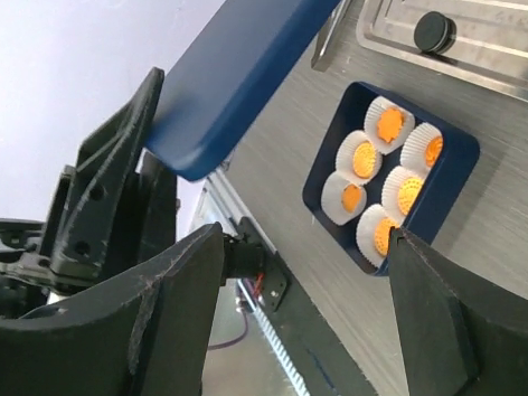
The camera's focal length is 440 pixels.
In this shot, which object is farther from the gripper's fingertips, the orange cookie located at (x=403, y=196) or the blue lid?
A. the blue lid
B. the orange cookie
B.

Relative to the dark blue box located at (x=448, y=178), is the blue lid farther from or closer to the camera?
A. farther
B. closer
B.

Should the dark blue box located at (x=448, y=178) be moved right in order to line up with the stationary gripper?
A. Yes
B. No
B.

On the screen, to get to the dark blue box located at (x=448, y=178), which vertical direction does the blue lid need to take?
A. up
B. down
B.

